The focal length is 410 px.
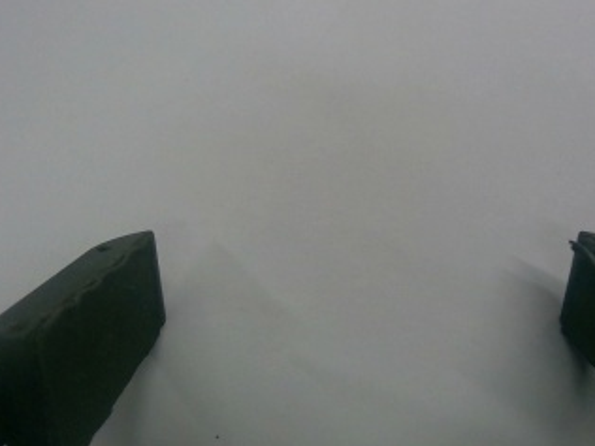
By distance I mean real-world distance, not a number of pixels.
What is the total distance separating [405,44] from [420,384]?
10.6 centimetres

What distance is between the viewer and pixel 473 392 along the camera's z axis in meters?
0.087

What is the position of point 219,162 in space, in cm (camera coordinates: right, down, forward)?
(-2.2, -1.7, 11.7)

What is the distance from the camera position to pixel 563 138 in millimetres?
114

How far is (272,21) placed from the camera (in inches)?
5.59

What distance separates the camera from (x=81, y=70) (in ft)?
0.445

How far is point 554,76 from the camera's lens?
12.5 cm

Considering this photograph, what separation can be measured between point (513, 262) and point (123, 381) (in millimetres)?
90

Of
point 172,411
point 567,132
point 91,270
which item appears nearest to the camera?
point 91,270

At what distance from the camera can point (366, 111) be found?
0.122 m

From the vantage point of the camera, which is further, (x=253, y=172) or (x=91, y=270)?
(x=253, y=172)

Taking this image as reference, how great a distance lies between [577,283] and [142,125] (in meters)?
0.118

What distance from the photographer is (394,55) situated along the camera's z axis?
0.132 metres

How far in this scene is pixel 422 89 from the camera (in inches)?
4.92

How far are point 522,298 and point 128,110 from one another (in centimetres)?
12.2

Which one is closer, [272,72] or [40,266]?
[40,266]

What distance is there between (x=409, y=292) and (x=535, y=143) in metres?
0.060

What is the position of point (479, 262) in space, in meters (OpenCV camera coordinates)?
(0.046, 0.010, 0.100)

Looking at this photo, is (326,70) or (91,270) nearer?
(91,270)

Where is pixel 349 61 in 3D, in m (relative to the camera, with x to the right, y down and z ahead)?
(0.017, -0.053, 0.132)

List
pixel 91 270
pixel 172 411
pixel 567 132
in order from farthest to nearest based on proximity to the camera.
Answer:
pixel 567 132 → pixel 172 411 → pixel 91 270

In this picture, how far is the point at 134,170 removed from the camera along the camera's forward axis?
117 mm

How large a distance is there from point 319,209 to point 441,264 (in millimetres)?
34
